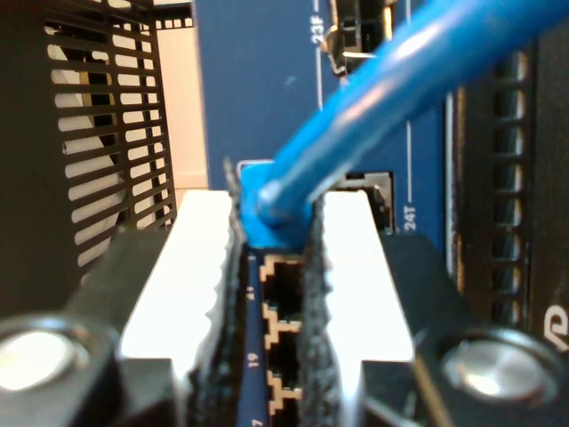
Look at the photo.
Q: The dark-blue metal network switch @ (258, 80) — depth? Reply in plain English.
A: Depth: 103mm.
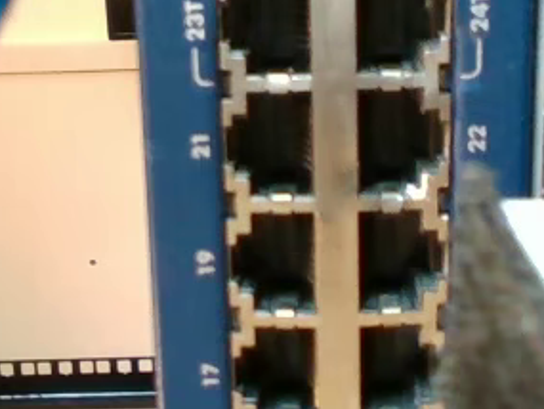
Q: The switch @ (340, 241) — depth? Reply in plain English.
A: Depth: 143mm.
